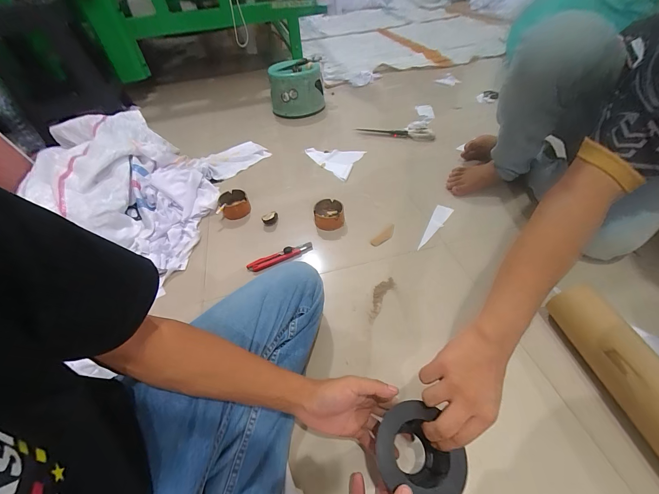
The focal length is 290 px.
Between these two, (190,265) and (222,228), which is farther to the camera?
(222,228)

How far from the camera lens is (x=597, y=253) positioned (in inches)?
24.53

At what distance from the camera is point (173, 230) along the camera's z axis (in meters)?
0.791

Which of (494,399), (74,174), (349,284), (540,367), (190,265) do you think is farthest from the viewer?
(74,174)

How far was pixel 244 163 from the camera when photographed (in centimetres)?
106.7

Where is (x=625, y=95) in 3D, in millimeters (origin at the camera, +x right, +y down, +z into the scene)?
(425, -218, 412)

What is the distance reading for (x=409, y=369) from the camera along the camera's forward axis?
515mm

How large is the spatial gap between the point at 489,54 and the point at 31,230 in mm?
2807

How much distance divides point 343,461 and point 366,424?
7.2 cm

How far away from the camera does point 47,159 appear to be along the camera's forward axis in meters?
0.833

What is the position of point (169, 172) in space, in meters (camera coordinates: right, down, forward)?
(-0.514, -0.239, 0.914)

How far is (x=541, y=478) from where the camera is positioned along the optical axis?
1.328 ft

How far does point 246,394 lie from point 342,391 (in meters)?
0.127

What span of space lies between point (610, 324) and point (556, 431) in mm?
189

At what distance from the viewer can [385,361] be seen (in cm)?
53.0

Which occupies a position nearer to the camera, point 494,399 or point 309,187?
point 494,399

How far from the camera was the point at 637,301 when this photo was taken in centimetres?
61.9

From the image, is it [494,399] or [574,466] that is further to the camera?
[574,466]

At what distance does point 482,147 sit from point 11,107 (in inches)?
77.79

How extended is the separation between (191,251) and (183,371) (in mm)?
477

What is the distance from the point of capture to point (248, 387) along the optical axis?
0.371 metres

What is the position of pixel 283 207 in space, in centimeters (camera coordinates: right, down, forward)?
(-31.8, -27.2, 198.2)

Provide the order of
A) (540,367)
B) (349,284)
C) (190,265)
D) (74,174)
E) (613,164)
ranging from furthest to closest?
1. (74,174)
2. (190,265)
3. (349,284)
4. (540,367)
5. (613,164)
